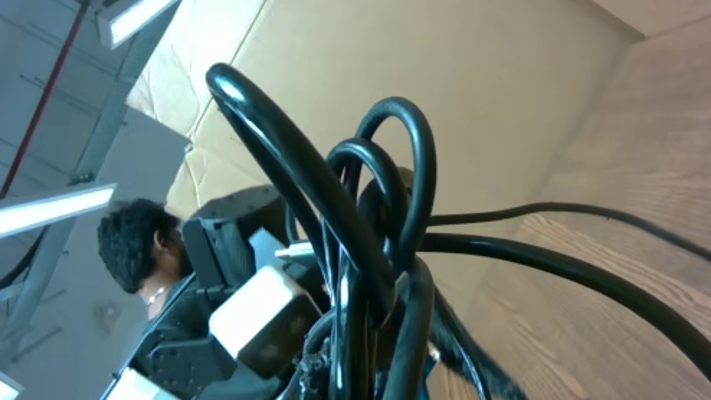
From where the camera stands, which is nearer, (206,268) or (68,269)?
(206,268)

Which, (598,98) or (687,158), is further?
(598,98)

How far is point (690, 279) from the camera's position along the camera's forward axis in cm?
47.2

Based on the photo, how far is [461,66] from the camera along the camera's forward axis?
0.953 meters

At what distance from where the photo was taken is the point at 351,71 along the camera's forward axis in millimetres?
961

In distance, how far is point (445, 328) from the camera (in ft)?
0.792

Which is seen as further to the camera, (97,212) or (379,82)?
(97,212)

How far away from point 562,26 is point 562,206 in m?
0.381

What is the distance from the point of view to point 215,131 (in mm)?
981

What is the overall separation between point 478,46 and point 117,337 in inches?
138.59

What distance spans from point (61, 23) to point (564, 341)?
3786 mm

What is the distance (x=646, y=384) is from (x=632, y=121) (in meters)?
0.462

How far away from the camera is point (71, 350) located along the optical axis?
137.54 inches

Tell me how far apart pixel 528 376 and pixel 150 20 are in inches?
123.21

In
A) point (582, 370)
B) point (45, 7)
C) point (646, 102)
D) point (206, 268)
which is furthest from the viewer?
point (45, 7)

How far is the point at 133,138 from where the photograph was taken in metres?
3.445

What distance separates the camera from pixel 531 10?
0.931 m

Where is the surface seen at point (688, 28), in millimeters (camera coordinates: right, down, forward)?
(534, -275, 737)

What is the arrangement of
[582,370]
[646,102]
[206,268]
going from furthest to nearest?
[646,102], [582,370], [206,268]

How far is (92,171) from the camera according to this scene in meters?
3.365

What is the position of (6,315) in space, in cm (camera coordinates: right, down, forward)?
(-254.1, 84.6, 341.5)

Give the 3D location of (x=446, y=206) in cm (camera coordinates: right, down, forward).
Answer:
(19.2, 1.4, 97.8)

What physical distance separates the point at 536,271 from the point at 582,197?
0.146 m
